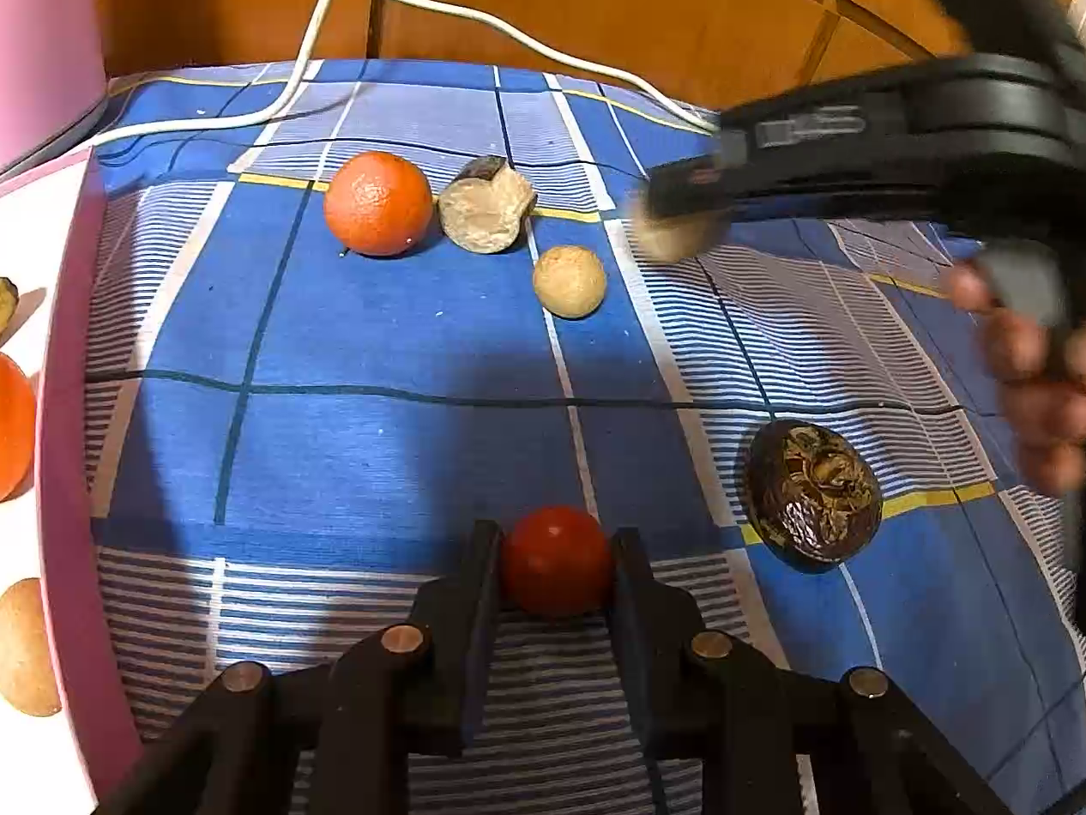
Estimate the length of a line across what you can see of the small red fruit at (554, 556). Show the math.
Physical size ≈ 2.5 cm
Edge pixels: (551, 506), (559, 620)
Size in the image = √((559 - 551)² + (620 - 506)²) = 114 px
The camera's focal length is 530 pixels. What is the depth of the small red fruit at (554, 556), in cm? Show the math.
Depth = focal length · physical size / size in the image = 530 · 2.5 / 114 = 11.6 cm
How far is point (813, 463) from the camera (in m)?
0.136
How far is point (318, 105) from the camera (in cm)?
25.1
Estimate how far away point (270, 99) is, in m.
0.246
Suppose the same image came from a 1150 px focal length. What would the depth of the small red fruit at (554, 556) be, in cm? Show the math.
Depth = focal length · physical size / size in the image = 1150 · 2.5 / 114 = 25.2 cm
